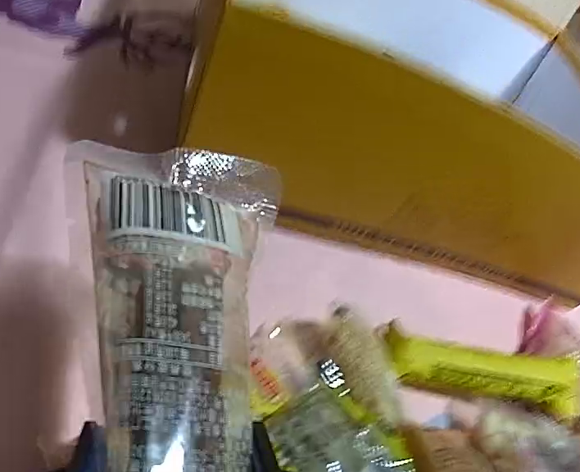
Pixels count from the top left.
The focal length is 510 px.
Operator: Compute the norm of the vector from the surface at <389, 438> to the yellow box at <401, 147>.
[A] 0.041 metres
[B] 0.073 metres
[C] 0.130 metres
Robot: [C] 0.130 metres
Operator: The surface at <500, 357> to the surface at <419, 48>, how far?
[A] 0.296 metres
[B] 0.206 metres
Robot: [A] 0.296 metres
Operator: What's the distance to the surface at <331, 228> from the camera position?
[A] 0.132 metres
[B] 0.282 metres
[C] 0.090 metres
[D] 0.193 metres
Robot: [B] 0.282 metres
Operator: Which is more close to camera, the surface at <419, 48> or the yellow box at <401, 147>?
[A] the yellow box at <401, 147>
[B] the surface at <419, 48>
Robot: [A] the yellow box at <401, 147>
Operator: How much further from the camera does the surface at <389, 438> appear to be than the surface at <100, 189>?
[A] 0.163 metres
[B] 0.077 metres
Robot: [B] 0.077 metres
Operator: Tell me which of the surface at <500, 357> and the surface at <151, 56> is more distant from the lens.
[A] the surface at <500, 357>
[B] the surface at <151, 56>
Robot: [B] the surface at <151, 56>
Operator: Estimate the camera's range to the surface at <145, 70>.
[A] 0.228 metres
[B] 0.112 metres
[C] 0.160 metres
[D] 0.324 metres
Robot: [D] 0.324 metres
